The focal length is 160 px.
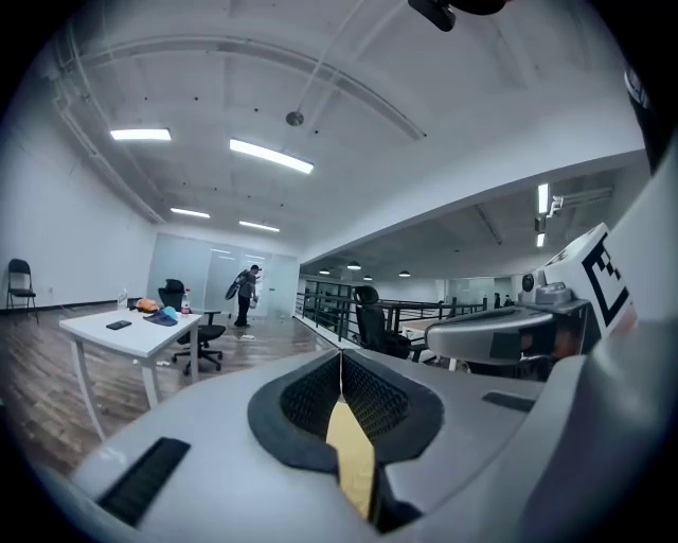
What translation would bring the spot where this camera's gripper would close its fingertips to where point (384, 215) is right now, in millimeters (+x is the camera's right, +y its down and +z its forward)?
(707, -936, 2364)

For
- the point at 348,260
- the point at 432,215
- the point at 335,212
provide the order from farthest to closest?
the point at 348,260, the point at 335,212, the point at 432,215

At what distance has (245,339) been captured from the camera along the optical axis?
2.802m

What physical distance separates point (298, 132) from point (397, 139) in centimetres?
174.7

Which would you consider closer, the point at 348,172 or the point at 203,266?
the point at 348,172

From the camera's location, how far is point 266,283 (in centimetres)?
557.5

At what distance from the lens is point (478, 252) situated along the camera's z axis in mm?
5202

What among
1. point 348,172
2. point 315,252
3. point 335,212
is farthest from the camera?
point 315,252

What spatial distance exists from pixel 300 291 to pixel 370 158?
5.039 m

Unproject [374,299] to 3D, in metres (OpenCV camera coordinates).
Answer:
(0.267, 0.229, 1.208)

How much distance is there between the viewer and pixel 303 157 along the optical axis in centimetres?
287.9

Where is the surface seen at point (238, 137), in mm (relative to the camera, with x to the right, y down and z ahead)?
(-1934, -2545, 2225)

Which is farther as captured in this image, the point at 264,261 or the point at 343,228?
the point at 264,261

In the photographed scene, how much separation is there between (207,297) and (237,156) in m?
4.457

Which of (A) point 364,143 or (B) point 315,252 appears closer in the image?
(A) point 364,143

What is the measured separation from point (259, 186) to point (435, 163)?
4215 millimetres

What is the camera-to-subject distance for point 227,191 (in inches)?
156.77

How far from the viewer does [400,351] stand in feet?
3.936

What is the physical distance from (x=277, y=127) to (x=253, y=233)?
415.0 centimetres

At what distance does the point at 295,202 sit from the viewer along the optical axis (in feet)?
15.306

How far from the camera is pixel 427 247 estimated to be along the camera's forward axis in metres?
5.565

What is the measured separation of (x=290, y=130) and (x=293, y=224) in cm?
391.1

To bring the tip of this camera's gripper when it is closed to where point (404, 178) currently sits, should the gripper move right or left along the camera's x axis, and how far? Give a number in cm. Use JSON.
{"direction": "right", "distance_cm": 97.6}

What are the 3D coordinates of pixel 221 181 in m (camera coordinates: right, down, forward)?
(-3.299, -2.469, 3.537)

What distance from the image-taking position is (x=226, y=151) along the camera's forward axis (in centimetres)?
251.1

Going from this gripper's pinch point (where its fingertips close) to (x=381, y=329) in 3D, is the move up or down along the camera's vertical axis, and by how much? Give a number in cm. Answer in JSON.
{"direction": "down", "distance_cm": 38.1}

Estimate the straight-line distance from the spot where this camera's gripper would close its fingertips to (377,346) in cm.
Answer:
119.7
